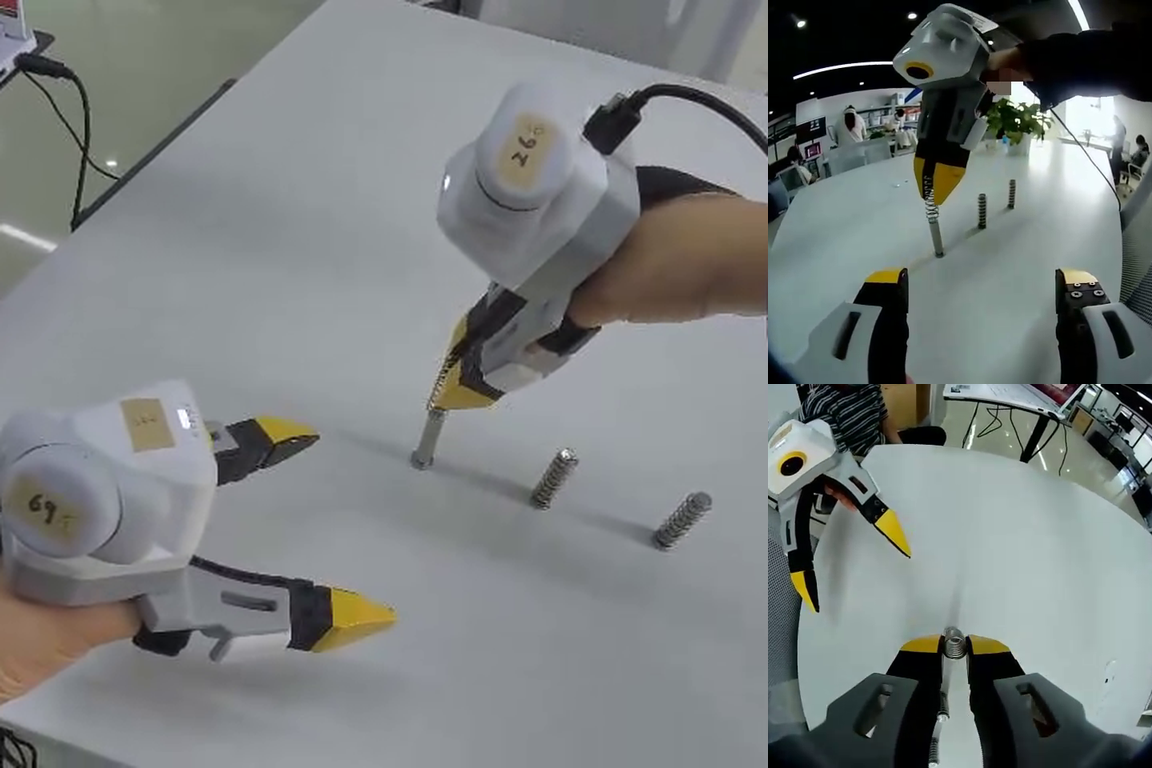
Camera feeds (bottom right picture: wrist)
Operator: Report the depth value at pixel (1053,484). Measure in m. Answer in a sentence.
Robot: Measured from the camera, pixel (1053,484) is 0.331 m away.
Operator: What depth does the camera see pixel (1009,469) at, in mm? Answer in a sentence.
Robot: The estimated depth of pixel (1009,469) from the camera is 323 mm.
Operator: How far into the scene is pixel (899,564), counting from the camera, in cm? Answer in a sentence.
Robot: The distance between the lens and pixel (899,564) is 22.4 cm.
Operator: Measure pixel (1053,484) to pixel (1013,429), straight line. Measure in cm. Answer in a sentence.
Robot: Taking depth into account, pixel (1053,484) and pixel (1013,429) are 229.6 cm apart.
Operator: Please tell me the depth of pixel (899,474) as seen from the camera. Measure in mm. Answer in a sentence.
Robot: In camera coordinates, pixel (899,474) has a depth of 279 mm.
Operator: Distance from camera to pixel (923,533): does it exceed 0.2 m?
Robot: yes
